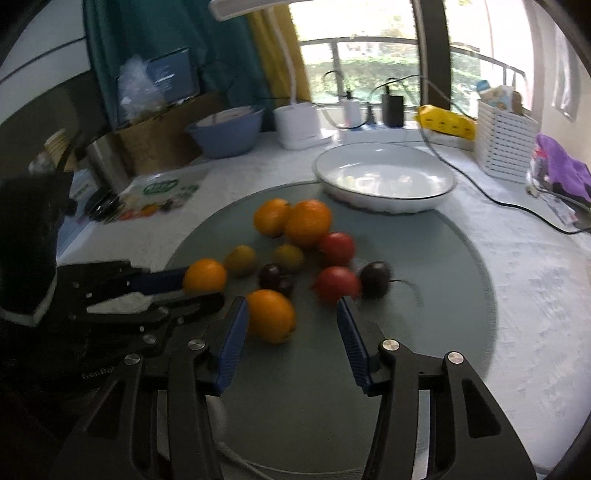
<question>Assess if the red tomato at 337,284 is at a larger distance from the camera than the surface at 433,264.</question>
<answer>Nope.</answer>
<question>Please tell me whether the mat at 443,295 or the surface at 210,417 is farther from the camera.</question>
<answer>The mat at 443,295.</answer>
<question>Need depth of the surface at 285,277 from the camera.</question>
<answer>0.163 meters.</answer>
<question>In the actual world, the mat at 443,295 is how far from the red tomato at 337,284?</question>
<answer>0.089 meters.</answer>
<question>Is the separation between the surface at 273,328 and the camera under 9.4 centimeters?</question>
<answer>Nope.</answer>
